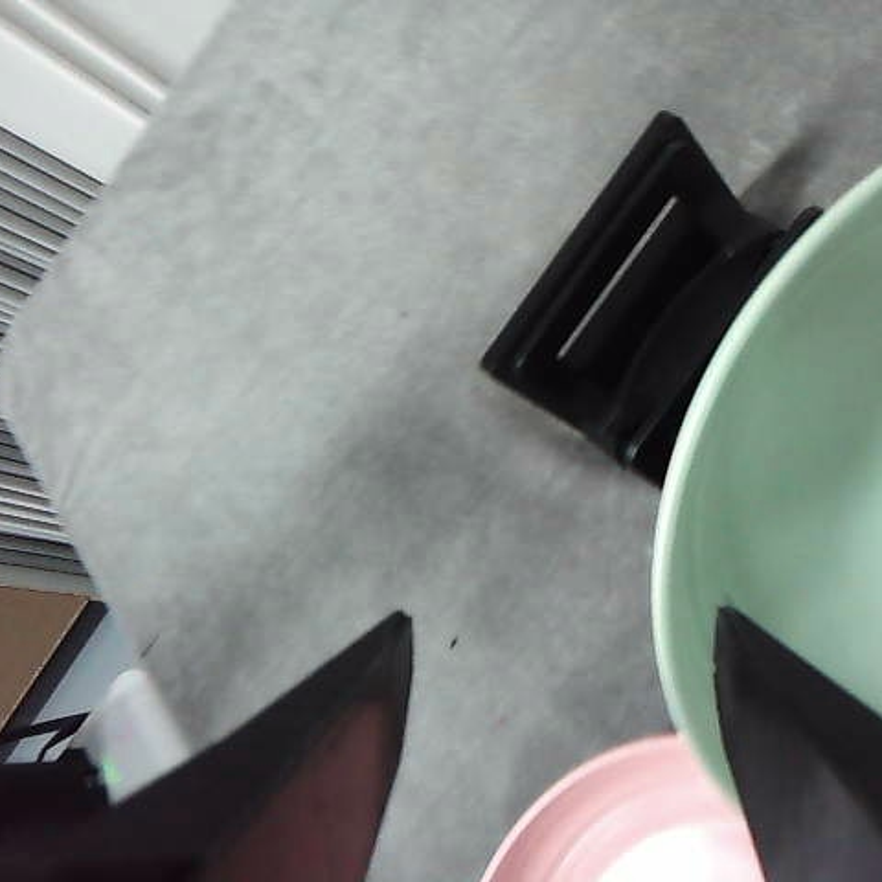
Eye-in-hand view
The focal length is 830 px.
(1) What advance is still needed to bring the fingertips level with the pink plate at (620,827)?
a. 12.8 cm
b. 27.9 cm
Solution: a.
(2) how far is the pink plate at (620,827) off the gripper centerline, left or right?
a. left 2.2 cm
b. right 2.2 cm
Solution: b.
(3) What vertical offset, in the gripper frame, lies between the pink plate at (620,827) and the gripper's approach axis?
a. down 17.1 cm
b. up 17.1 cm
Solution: a.
